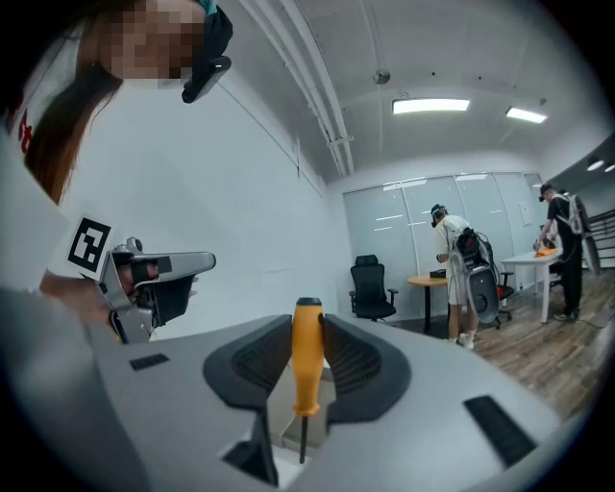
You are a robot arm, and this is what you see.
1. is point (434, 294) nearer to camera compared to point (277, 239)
nope
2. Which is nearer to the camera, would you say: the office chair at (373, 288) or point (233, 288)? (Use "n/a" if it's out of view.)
point (233, 288)
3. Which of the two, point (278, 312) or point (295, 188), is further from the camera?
point (295, 188)
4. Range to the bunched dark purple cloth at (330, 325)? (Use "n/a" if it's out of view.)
n/a
